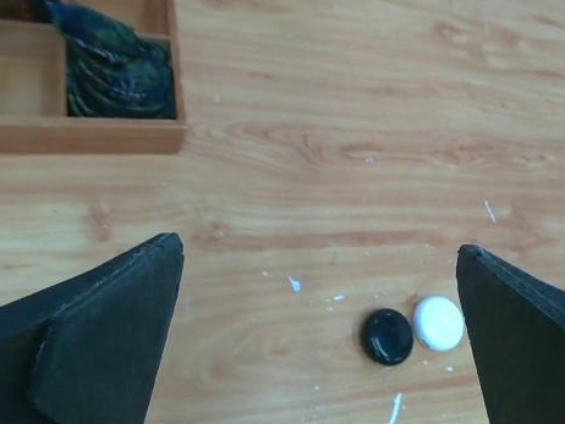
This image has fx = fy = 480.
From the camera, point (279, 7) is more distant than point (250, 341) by 14.0 centimeters.
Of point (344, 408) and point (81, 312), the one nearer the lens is point (81, 312).
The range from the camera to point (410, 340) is 41.6 centimeters.
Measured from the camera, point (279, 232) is 43.3 centimeters away.
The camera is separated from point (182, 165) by 42.7 centimeters.
